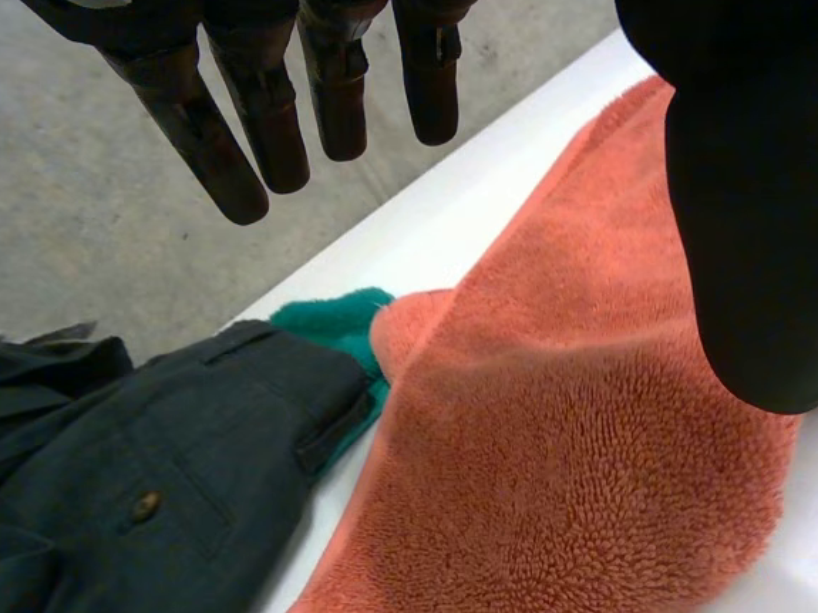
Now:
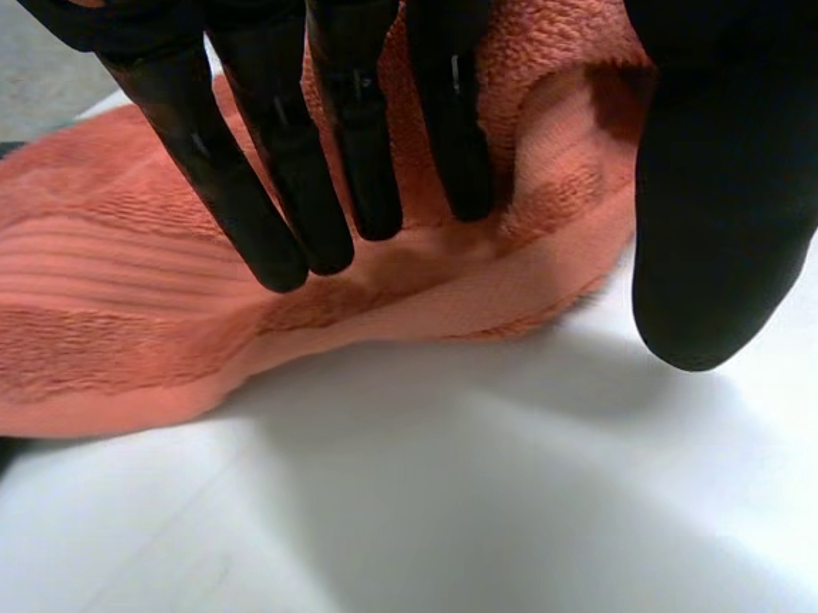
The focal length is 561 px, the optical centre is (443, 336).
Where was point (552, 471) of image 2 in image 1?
out of view
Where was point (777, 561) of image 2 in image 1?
out of view
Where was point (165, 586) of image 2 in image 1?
out of view
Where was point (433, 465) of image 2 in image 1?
out of view
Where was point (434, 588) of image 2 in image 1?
out of view
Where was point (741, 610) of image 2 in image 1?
out of view
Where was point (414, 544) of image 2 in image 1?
out of view
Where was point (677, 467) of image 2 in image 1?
out of view
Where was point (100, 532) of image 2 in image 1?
out of view
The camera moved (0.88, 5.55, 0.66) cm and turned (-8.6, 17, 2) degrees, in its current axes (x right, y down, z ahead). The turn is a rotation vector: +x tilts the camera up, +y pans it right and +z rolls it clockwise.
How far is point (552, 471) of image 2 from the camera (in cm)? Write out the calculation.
Same point in image 1: out of view, so can't triangulate
Estimated depth ≈ 14.0 cm
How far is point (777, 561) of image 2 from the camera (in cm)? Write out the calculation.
Same point in image 1: out of view, so can't triangulate
Estimated depth ≈ 11.4 cm
